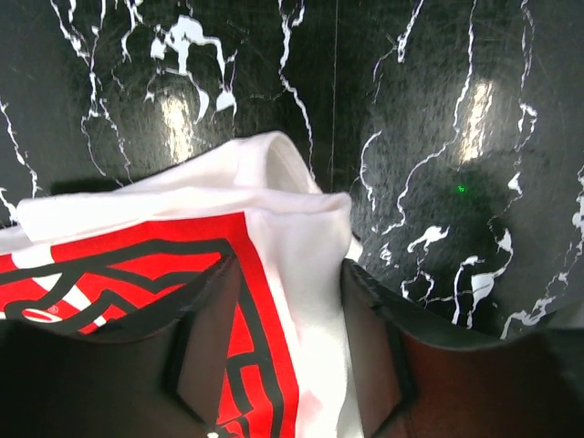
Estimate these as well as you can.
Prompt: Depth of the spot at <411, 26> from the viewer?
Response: 147 mm

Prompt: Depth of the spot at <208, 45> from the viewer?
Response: 150 mm

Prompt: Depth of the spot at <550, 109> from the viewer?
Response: 161 mm

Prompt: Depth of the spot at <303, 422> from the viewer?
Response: 184 mm

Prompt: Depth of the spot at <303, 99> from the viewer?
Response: 160 mm

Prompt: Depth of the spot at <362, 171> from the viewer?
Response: 174 mm

